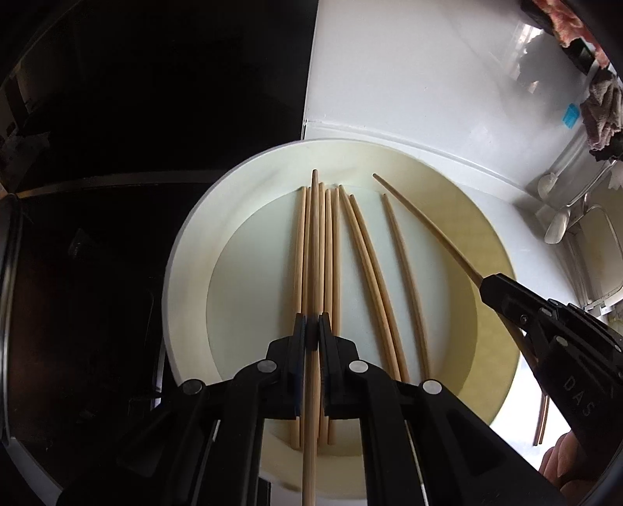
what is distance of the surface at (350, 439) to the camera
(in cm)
Roughly 14 cm from the viewpoint.

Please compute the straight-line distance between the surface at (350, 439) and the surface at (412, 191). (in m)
It comes to 0.24 m.

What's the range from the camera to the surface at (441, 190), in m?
The depth is 0.22 m.

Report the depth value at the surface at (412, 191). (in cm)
I'd say 23 cm.

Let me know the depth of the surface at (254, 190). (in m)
It's roughly 0.20 m from the lens.

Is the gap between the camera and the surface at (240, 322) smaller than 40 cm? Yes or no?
yes

